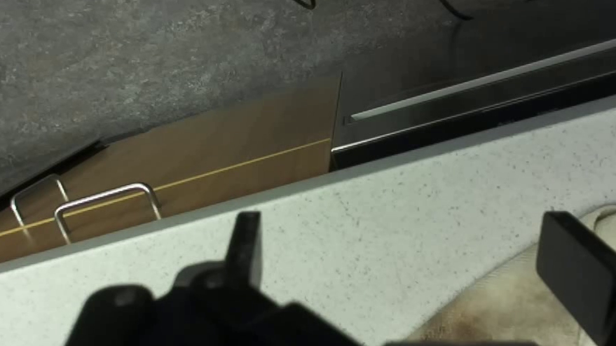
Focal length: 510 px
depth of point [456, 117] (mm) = 396
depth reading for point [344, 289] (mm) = 383
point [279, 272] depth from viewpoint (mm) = 385
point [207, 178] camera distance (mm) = 560
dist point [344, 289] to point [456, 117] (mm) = 156
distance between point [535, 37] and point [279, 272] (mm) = 454
